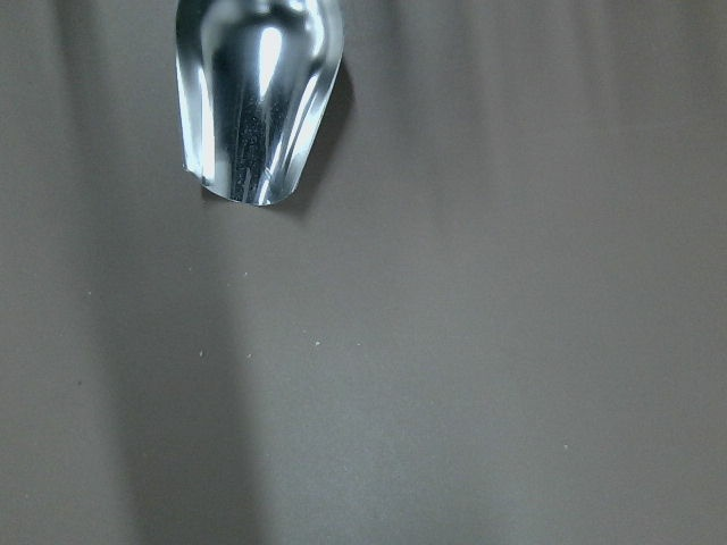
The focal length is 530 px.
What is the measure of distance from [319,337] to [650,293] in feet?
0.739

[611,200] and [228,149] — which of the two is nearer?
[228,149]

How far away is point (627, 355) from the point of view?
1.175 ft

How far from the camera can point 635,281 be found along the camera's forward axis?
0.355m

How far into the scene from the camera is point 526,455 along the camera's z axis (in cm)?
36.0

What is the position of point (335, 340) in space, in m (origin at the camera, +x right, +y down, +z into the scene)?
(-0.019, 0.046, 0.349)

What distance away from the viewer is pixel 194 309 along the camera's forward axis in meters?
0.344

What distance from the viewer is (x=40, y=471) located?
34.7 cm

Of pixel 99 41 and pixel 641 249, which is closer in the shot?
pixel 99 41

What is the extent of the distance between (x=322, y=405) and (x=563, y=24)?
0.297m

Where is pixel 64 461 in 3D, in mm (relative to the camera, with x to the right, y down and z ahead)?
(-199, 127, 347)

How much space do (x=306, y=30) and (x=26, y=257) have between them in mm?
229

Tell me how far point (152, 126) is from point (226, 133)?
0.052 m

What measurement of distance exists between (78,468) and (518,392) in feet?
0.979

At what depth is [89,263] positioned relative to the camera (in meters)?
0.339

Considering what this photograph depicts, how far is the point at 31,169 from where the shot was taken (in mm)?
334

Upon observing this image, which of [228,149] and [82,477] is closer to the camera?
[228,149]

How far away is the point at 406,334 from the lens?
0.351 meters

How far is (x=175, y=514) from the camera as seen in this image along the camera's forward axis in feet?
1.158

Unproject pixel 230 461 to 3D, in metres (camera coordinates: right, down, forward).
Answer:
(-0.090, 0.128, 0.352)

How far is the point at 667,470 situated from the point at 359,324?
239 millimetres
